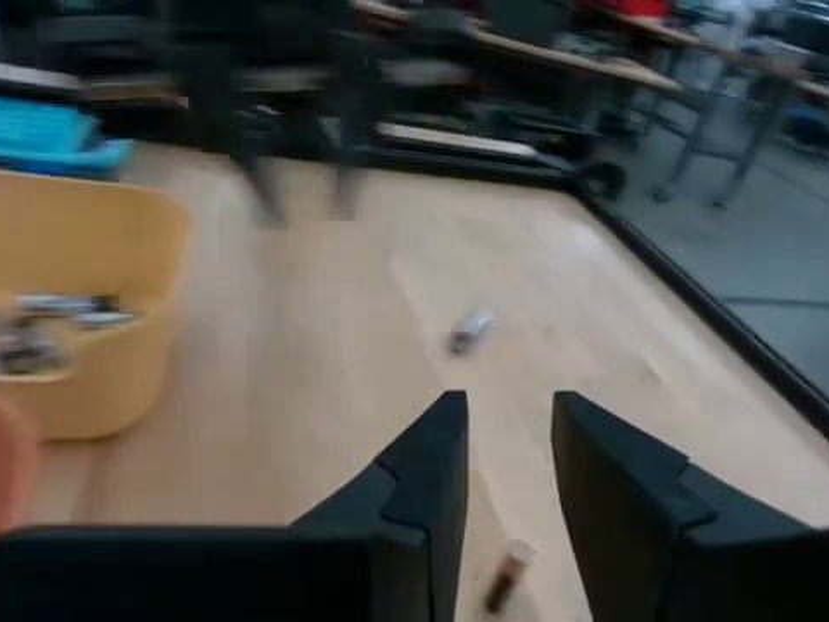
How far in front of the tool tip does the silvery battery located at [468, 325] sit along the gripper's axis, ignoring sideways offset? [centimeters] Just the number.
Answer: 28
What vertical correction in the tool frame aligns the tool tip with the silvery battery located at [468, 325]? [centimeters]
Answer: 9 down
